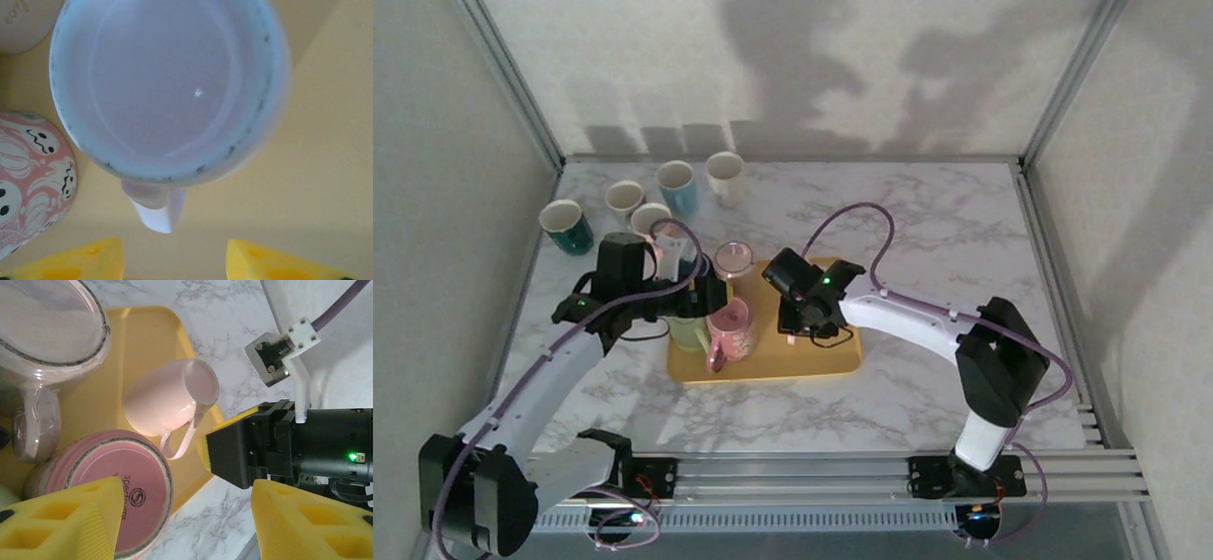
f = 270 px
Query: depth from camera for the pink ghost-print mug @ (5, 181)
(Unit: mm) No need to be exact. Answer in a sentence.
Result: The camera's distance to the pink ghost-print mug @ (5, 181) comes out to 122 mm.
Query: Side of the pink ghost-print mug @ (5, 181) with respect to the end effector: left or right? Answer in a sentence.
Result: With respect to the fingers, the pink ghost-print mug @ (5, 181) is located on the left.
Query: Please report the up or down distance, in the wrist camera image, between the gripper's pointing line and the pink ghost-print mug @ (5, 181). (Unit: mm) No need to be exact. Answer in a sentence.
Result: From the hand camera's perspective, the pink ghost-print mug @ (5, 181) is offset from the gripper centerline by 7 mm up.
